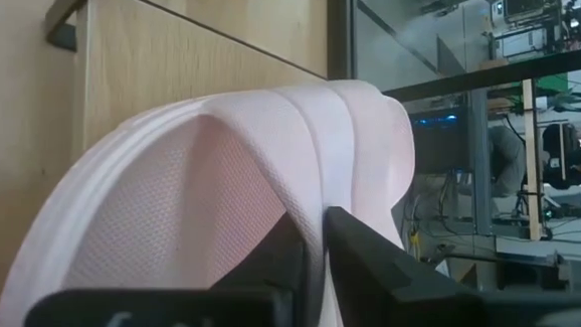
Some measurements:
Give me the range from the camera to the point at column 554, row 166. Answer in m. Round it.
Around 2.5 m

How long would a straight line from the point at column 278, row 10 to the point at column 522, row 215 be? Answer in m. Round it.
Around 3.0 m

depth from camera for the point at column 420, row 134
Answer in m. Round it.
Around 2.7 m

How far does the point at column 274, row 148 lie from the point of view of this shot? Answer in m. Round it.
Around 0.1 m

